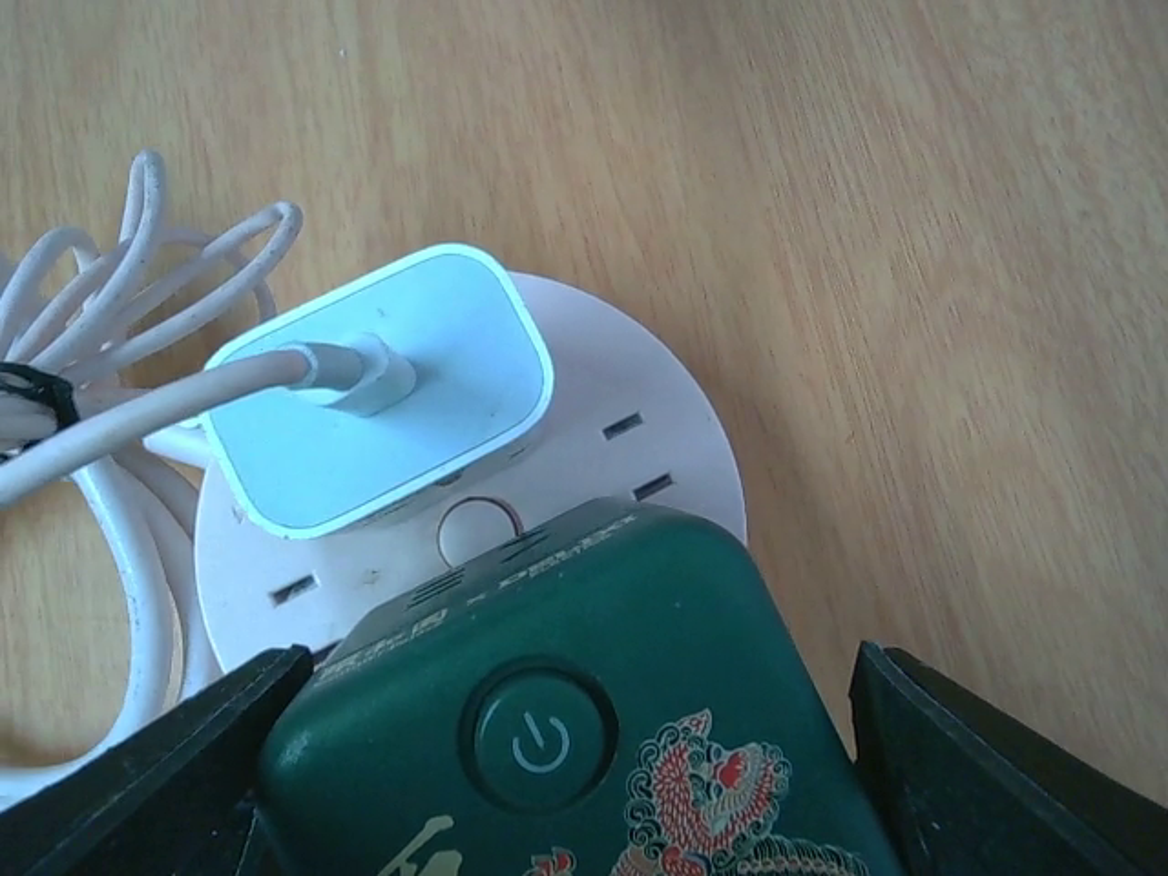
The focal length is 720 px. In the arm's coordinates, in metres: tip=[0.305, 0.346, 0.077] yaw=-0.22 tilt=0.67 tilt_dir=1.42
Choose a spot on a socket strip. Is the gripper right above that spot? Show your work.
Socket strip: at (630, 427)
Going straight down, the gripper lands at: (583, 687)
Error right in the image ≈ 0.007 m
Error up in the image ≈ 0.042 m
Image right, in the arm's axes = (cos(yaw), sin(yaw)) = (cos(-0.22), sin(-0.22)) = (0.976, -0.218)
Image up, in the arm's axes = (-sin(yaw), cos(yaw)) = (0.218, 0.976)
Move = error right · image right + error up · image up = 0.007 · (0.976, -0.218) + 0.042 · (0.218, 0.976) = (0.016, 0.039) m
Goal = tip + move = (0.305, 0.346) + (0.016, 0.039) = (0.321, 0.385) m
Distance to move = √(0.016² + 0.039²) = 0.042 m
Lined up (within 0.02 m)? 0.042 ≥ 0.02, so no
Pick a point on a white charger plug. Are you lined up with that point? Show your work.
White charger plug: at (314, 460)
Going straight down, the gripper lands at: (583, 687)
Error right in the image ≈ -0.037 m
Error up in the image ≈ 0.030 m
Image right, in the arm's axes = (cos(yaw), sin(yaw)) = (cos(-0.22), sin(-0.22)) = (0.976, -0.218)
Image up, in the arm's axes = (-sin(yaw), cos(yaw)) = (0.218, 0.976)
Move = error right · image right + error up · image up = -0.037 · (0.976, -0.218) + 0.030 · (0.218, 0.976) = (-0.030, 0.037) m
Goal = tip + move = (0.305, 0.346) + (-0.030, 0.037) = (0.275, 0.383) m
Distance to move = √((-0.030)² + 0.037²) = 0.048 m
Lined up (within 0.02 m)? 0.048 ≥ 0.02, so no
